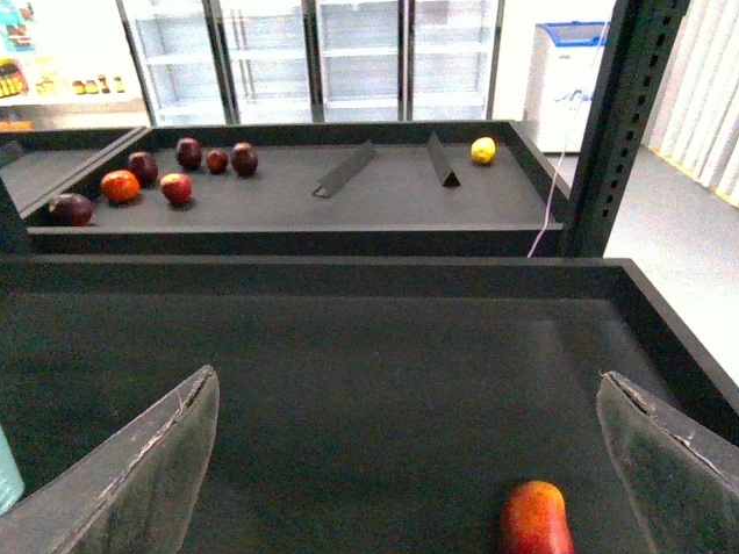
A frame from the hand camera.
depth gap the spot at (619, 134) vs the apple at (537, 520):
210 millimeters
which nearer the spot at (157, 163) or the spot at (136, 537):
the spot at (136, 537)
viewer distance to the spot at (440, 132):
1442 millimeters
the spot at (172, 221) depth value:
1062 millimeters
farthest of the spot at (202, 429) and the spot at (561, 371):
the spot at (561, 371)
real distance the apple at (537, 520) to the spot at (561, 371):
268 millimeters
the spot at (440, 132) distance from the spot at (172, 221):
838 millimeters
